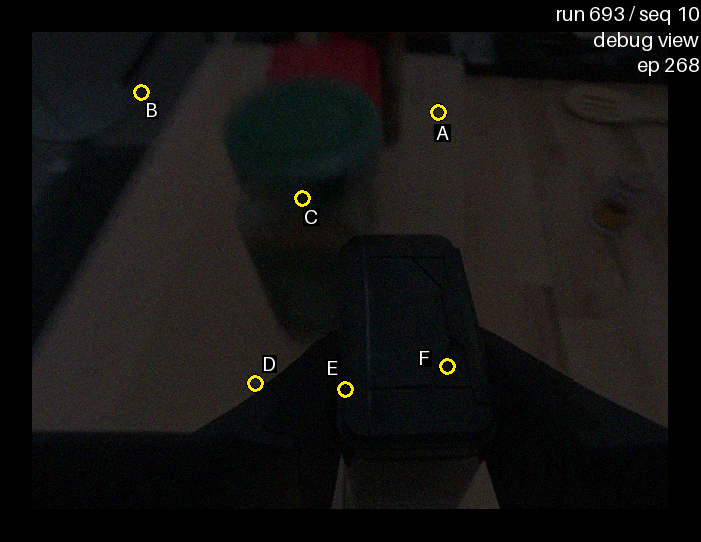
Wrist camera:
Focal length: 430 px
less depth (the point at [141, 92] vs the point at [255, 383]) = The point at [255, 383].
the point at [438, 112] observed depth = 29.2 cm.
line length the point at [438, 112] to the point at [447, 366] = 24.6 cm.
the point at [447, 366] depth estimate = 8.5 cm.
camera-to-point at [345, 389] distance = 8.3 cm.
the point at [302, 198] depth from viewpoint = 11.9 cm.
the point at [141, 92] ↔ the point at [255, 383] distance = 205.1 cm.
